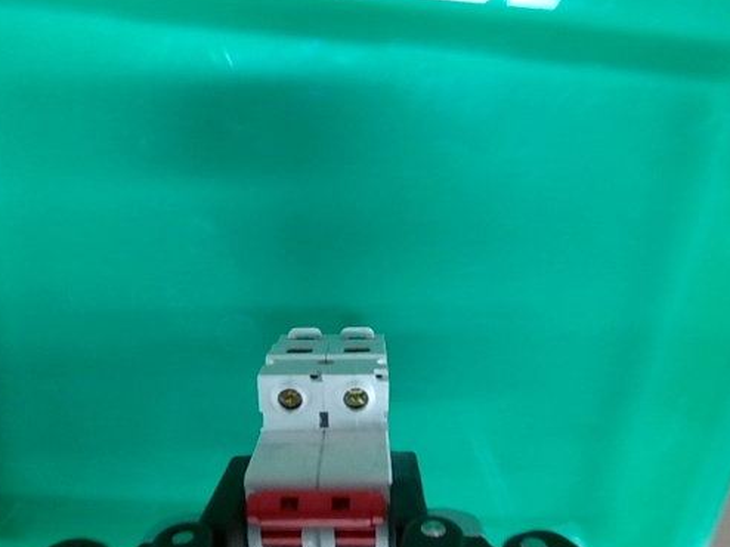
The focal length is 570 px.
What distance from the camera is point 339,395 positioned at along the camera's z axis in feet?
0.507

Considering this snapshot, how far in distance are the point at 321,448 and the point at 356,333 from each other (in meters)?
0.050

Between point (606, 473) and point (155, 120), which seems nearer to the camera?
point (155, 120)

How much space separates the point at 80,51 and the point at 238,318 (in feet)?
0.348

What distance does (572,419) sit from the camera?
0.243 meters

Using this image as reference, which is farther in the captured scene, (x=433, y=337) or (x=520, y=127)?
(x=433, y=337)

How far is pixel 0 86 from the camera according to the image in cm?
18.7

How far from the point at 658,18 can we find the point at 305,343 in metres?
0.144

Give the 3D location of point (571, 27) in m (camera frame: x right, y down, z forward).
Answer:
(0.062, -0.074, 0.172)

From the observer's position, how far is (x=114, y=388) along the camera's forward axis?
22.6 centimetres

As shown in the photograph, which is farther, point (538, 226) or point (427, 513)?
point (538, 226)

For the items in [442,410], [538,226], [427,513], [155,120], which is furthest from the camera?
[442,410]

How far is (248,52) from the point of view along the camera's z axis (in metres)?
0.188

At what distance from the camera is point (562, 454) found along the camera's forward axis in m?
0.249

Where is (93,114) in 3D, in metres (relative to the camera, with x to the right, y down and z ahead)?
(-0.092, -0.054, 0.191)

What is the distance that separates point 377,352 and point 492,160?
83 millimetres

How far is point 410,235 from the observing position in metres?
0.212

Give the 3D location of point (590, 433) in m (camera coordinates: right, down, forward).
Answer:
(0.097, 0.069, 0.246)

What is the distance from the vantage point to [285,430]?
155 millimetres

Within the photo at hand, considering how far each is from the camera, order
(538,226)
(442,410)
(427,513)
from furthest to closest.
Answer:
(442,410), (538,226), (427,513)

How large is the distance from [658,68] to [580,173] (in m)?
0.042

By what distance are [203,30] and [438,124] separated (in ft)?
0.275

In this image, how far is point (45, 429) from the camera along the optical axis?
23.0 cm
